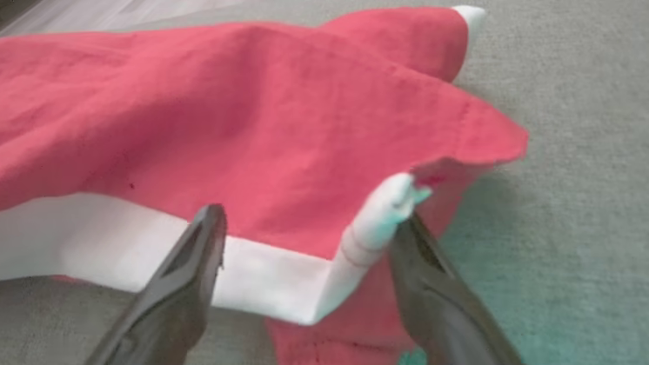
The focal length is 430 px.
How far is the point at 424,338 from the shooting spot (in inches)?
3.21

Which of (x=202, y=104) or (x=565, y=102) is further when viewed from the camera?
(x=565, y=102)

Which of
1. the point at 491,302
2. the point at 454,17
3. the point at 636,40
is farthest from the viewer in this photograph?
the point at 636,40

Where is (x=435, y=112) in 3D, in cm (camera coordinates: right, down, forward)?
(3.2, -2.1, 12.8)

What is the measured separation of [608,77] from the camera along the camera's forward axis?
0.556ft

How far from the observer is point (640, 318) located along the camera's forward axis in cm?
11.0

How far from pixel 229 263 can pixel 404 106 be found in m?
0.068

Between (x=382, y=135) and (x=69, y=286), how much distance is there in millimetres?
131

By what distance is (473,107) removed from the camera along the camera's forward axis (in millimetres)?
129

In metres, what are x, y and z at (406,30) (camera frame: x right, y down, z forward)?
(0.029, -0.053, 0.152)

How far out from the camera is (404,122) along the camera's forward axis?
127 millimetres

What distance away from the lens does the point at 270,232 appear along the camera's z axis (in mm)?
115

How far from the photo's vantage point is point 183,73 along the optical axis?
0.428 feet

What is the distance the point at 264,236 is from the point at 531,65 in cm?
14.0

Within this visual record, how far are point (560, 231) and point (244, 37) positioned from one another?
114 mm

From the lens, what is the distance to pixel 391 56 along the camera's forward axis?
148 millimetres

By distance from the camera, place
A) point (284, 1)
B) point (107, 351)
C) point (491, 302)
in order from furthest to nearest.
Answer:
point (284, 1) → point (491, 302) → point (107, 351)

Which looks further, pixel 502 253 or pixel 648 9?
pixel 648 9

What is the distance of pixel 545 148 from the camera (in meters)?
0.152

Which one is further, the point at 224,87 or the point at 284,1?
the point at 284,1

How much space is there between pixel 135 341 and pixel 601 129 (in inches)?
6.22

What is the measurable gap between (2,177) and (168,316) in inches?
3.09

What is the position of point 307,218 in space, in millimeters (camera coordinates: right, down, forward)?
(-5, 10, 117)
